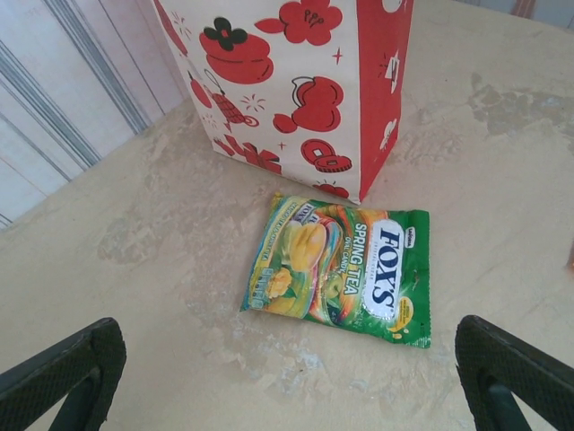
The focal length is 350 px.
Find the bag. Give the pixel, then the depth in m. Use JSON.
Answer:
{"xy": [296, 81], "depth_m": 0.272}

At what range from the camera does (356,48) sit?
241 millimetres

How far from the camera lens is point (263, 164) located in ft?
1.300

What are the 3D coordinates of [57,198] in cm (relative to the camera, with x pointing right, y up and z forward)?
(-30.3, 1.9, 46.6)

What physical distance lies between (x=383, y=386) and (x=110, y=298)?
0.928ft

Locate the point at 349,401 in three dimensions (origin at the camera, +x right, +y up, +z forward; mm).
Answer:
(53, -152, 280)

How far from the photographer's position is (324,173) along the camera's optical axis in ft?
1.169

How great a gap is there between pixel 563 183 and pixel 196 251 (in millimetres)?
391

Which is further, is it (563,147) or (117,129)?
(117,129)

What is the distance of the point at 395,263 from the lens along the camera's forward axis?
1.047 ft

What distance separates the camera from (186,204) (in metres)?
0.423

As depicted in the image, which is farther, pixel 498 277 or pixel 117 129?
pixel 117 129

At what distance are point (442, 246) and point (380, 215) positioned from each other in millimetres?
66

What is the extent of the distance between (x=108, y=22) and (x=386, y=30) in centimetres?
33.5

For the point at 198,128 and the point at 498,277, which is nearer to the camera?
the point at 498,277

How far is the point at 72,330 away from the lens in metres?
0.355

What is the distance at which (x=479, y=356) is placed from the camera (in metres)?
0.082

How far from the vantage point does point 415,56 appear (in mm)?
506

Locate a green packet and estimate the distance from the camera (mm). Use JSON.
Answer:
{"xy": [345, 270], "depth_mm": 312}
